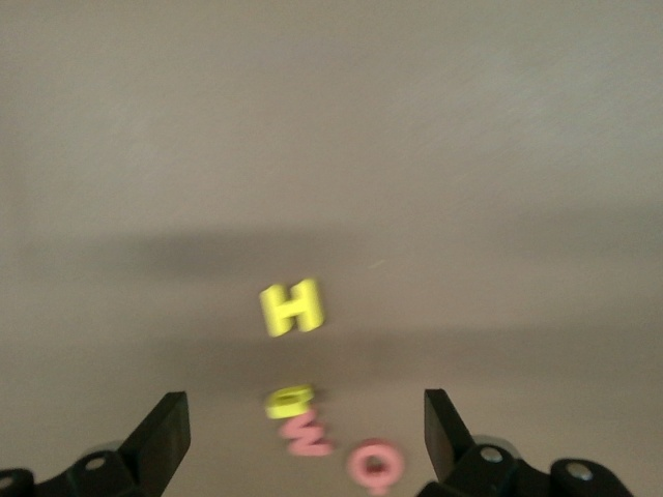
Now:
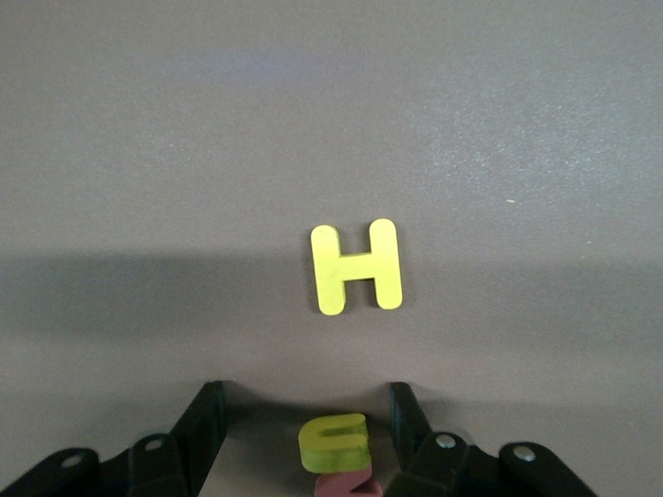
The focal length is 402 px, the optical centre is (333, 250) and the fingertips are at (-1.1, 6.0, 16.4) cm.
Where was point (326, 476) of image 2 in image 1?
[287, 419]
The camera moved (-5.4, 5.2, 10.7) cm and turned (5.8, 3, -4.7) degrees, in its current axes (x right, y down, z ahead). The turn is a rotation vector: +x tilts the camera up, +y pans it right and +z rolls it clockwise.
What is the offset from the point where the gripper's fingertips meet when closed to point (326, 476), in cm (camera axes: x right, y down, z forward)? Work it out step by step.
Match in image 1: (287, 419)
Lens distortion: small
With the camera's turn undone = (287, 419) rotated by (-5.8, -3, 4.7) degrees = (246, 465)
Parallax in x = 246 - 326 = -80 px
Pixels from centre = 246 - 333 = -87 px
Depth = (focal length × move right - pixels from centre × move ahead) / parallax = (402 × (-5.4) - (-87) × 10.7) / (-80) = (-2170.8 - (-930.9)) / (-80) = -1239.9 / (-80) = 15.5 cm
Right of the camera = (x - centre x) × depth / focal length = (326 - 333) × 15.5 / 402 = -0.3 cm
Down from the camera = (y - centre y) × depth / focal length = (476 - 250) × 15.5 / 402 = 8.7 cm
Offset = (right, down, depth) - fingertips = (-0.3, 8.7, 15.5) - (-1.1, 6.0, 16.4) = (0.8, 2.7, -0.9) cm
If I closed now, would that point be between the fingertips? no
